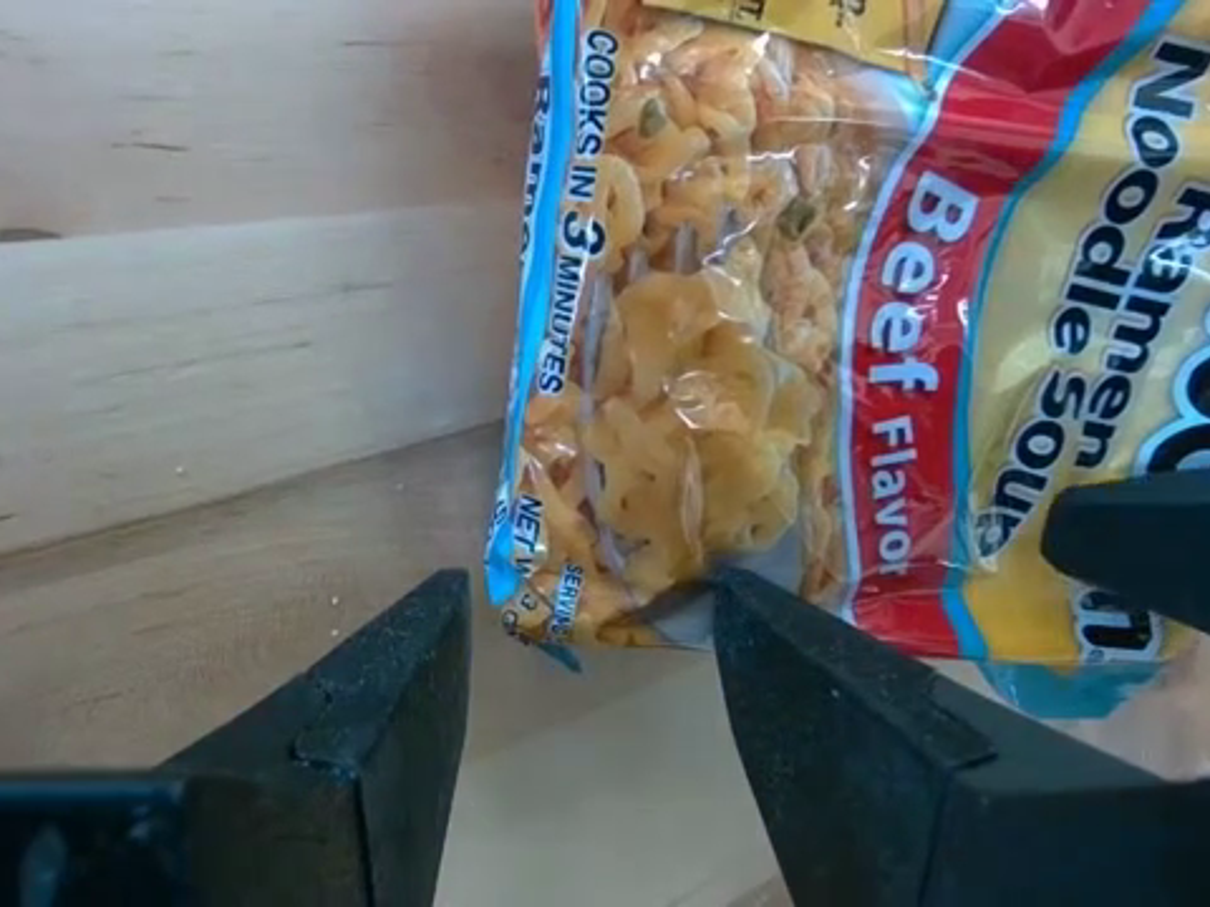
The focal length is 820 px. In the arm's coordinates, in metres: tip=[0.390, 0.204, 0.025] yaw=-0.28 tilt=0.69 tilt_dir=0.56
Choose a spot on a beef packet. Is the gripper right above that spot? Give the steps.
Beef packet: at (818, 326)
Going straight down, the gripper lands at: (596, 603)
Gap right in the image ≈ 0.017 m
Gap up in the image ≈ 0.034 m
Image right, in the arm's axes = (cos(yaw), sin(yaw)) = (cos(-0.28), sin(-0.28)) = (0.961, -0.276)
Image up, in the arm's axes = (-sin(yaw), cos(yaw)) = (0.276, 0.961)
Move = gap right · image right + gap up · image up = 0.017 · (0.961, -0.276) + 0.034 · (0.276, 0.961) = (0.026, 0.028) m
Goal = tip + move = (0.390, 0.204) + (0.026, 0.028) = (0.416, 0.232) m
Distance to move = √(0.026² + 0.028²) = 0.038 m
Lined up (within 0.02 m)? 0.038 ≥ 0.02, so no
